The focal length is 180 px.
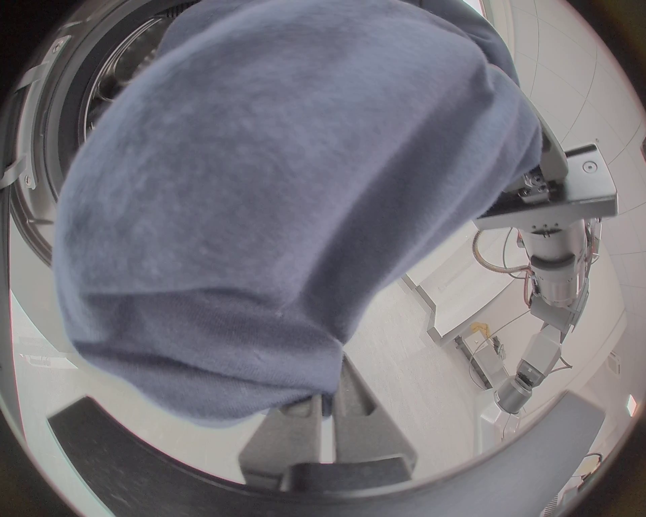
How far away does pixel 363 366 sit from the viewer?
0.69m

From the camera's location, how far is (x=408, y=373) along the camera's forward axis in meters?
0.84

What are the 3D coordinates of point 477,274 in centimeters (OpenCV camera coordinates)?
(205.7, 21.4, 183.4)

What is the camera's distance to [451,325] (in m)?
1.36

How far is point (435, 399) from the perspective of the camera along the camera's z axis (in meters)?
0.78

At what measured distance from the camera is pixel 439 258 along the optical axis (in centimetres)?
204.7

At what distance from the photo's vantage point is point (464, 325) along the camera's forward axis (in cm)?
127.5

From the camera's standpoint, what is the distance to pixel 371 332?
0.92 meters

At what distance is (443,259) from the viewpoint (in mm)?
2004

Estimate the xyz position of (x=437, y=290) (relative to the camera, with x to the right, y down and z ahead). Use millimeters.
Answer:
(1655, 474, 2212)

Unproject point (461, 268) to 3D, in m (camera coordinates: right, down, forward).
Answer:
(1.881, 0.136, 1.977)

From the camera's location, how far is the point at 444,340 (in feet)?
4.58
